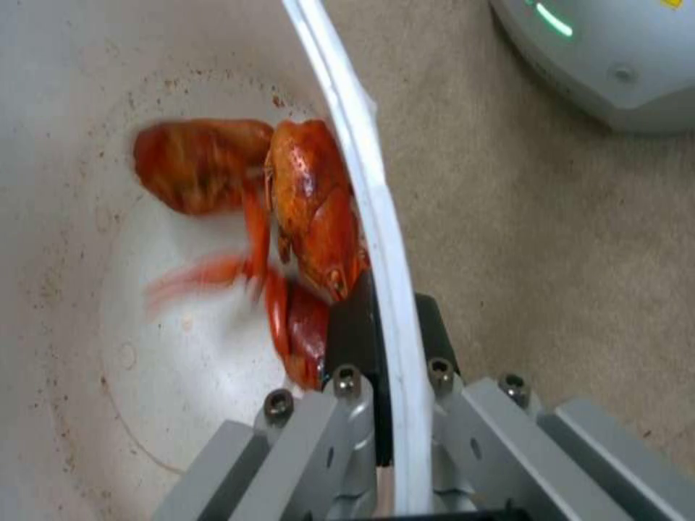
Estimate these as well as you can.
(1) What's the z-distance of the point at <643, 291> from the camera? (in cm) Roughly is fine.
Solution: 58 cm
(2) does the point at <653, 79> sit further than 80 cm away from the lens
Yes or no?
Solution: No
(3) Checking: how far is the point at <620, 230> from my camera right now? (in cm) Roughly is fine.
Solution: 59 cm
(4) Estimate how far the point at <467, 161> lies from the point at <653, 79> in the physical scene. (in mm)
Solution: 283 mm
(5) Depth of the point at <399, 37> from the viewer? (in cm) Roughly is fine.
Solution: 73 cm
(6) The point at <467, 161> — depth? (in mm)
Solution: 677 mm
